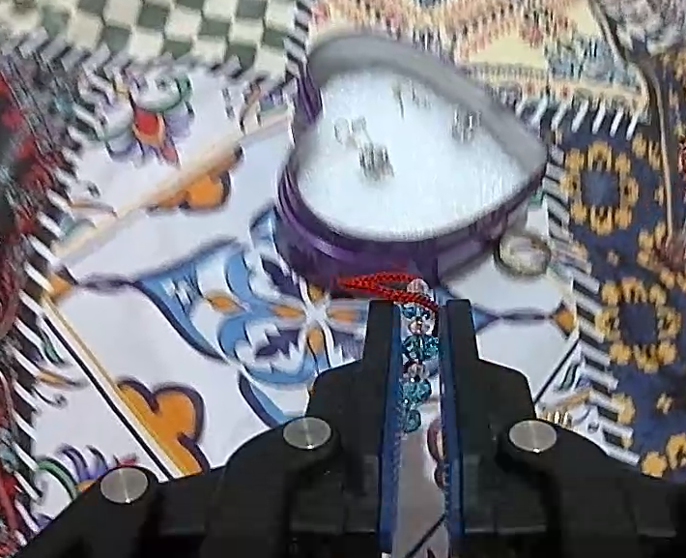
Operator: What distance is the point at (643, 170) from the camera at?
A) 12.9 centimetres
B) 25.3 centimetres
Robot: B)
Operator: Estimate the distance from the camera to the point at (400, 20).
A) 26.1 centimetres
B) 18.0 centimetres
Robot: A)
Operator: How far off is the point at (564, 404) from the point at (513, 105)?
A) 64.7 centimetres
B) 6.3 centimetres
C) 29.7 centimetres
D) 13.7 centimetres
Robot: D)
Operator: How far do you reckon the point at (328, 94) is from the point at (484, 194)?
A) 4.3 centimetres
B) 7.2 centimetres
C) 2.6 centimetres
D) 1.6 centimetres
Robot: B)
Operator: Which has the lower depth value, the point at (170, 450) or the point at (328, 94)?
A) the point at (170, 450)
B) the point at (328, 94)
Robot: A)
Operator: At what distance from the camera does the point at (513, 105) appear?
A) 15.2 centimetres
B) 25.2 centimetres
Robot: B)
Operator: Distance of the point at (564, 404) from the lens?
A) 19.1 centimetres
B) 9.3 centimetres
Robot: A)
